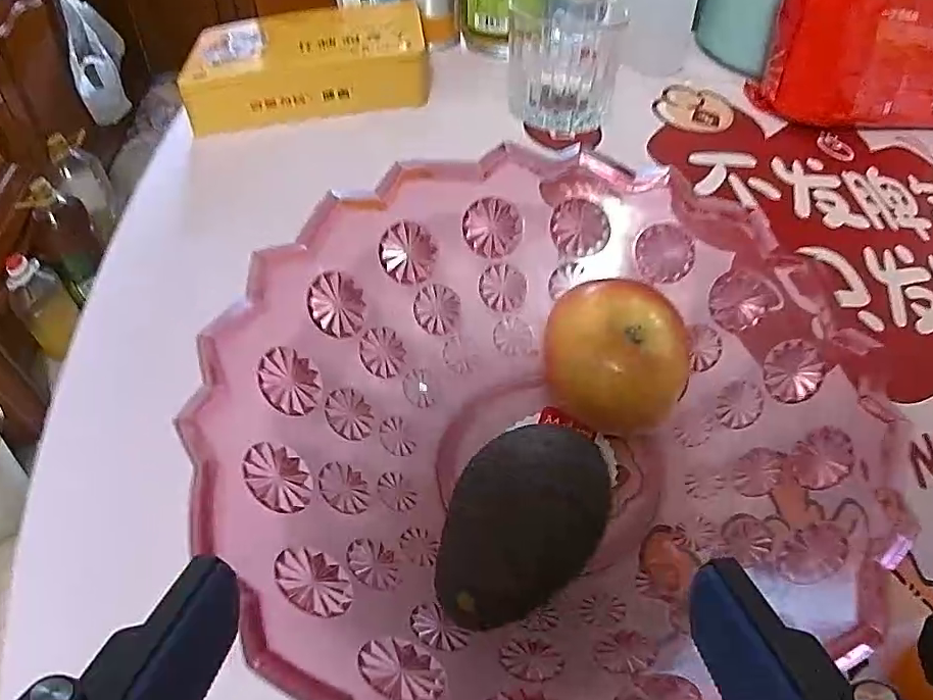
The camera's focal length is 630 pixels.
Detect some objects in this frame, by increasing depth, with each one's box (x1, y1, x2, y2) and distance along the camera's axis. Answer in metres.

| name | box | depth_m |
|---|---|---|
| dark avocado | [435, 424, 609, 630] | 0.201 |
| red yellow apple | [544, 279, 691, 435] | 0.239 |
| clear drinking glass | [507, 0, 628, 138] | 0.367 |
| yellow box | [179, 0, 431, 135] | 0.389 |

